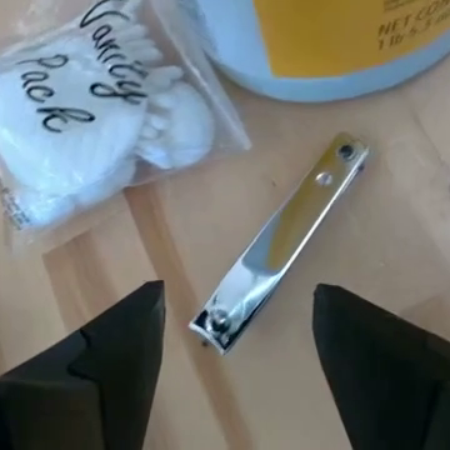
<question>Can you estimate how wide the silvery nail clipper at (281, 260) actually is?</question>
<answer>The breadth of the silvery nail clipper at (281, 260) is about 1.4 cm.</answer>
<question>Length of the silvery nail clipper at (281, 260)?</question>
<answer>The real-world length of the silvery nail clipper at (281, 260) comes to approximately 8.1 cm.</answer>
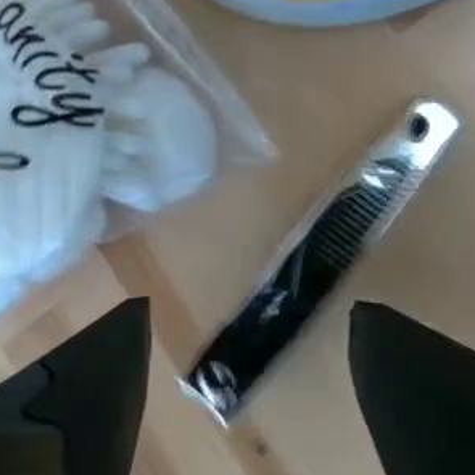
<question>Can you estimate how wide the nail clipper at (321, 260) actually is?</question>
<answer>The breadth of the nail clipper at (321, 260) is about 1.5 cm.</answer>
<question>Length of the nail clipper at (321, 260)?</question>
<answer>The real-world length of the nail clipper at (321, 260) comes to approximately 8.7 cm.</answer>
